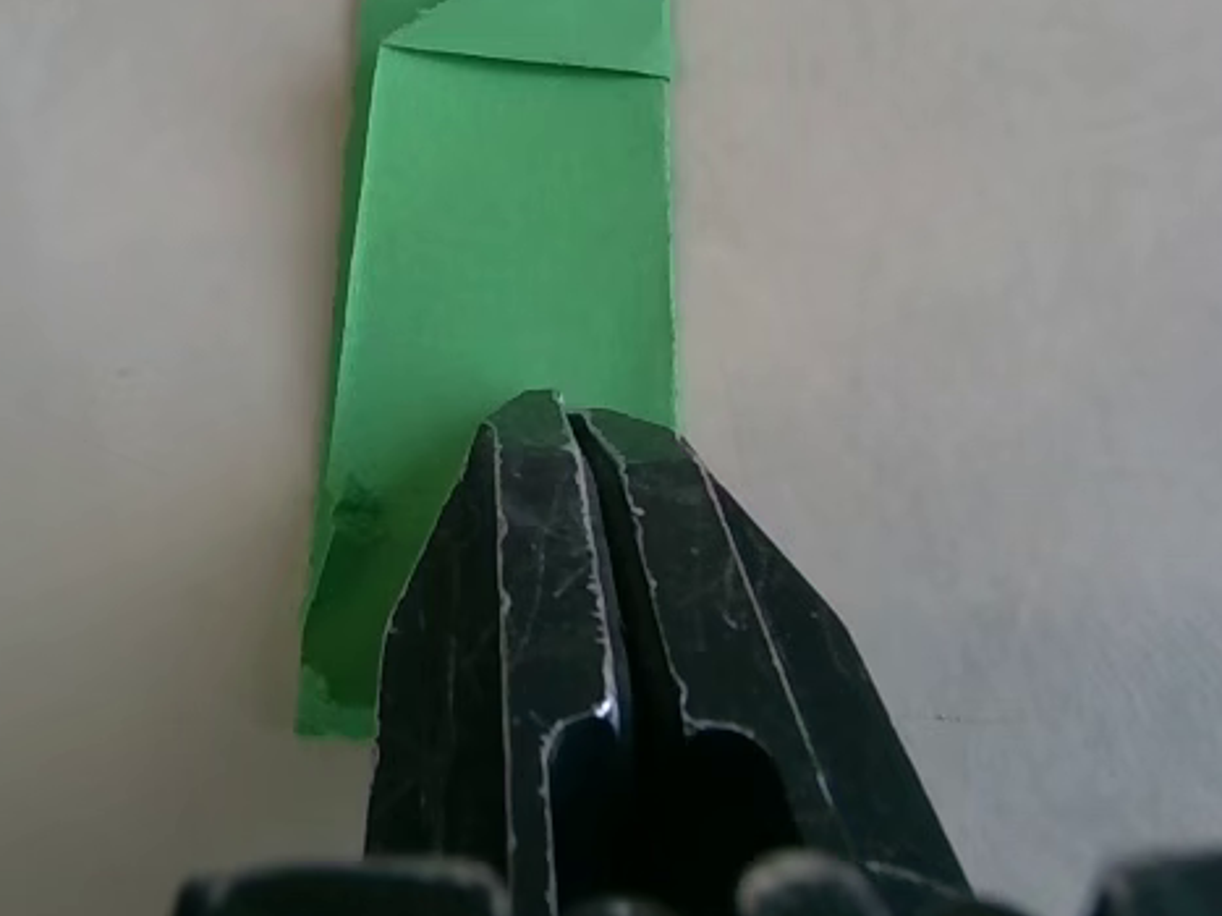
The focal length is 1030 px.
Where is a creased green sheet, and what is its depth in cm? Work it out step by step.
Location: (506, 244)
Opposite edges: (343, 234), (671, 264)
Apparent span = √((671 - 343)² + (264 - 234)²) = 329 px
Actual span ≈ 3.7 cm
Depth = focal length × actual span / apparent span = 1030 × 3.7 / 329 = 11.6 cm
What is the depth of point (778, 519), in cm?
10.2
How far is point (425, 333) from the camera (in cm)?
11.1
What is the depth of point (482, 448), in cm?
8.3
